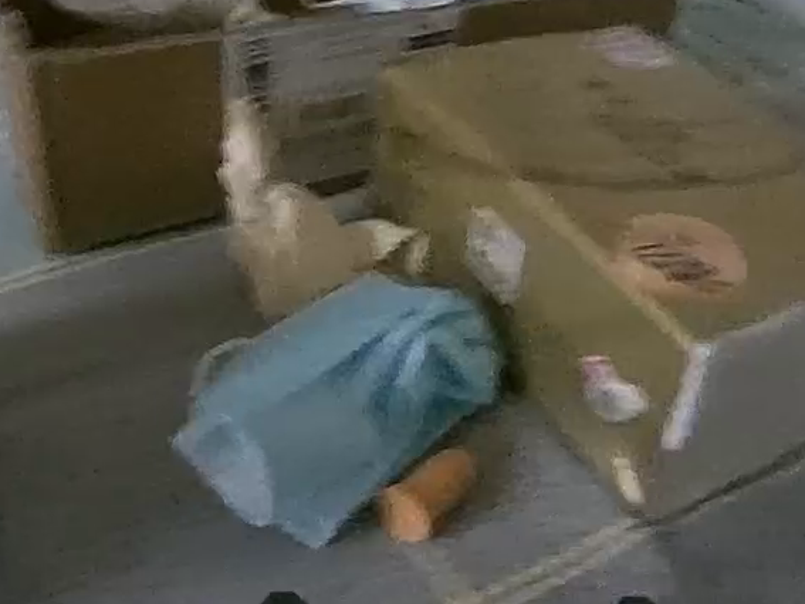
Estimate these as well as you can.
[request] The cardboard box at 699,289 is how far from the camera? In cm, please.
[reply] The cardboard box at 699,289 sits about 22.3 centimeters away.
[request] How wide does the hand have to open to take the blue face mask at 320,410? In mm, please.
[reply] Maybe 45 millimeters.
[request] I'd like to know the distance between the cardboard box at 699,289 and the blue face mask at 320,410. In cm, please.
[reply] Just about 8.6 centimeters.
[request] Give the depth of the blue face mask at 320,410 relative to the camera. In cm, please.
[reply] 22.8 centimeters from the camera.
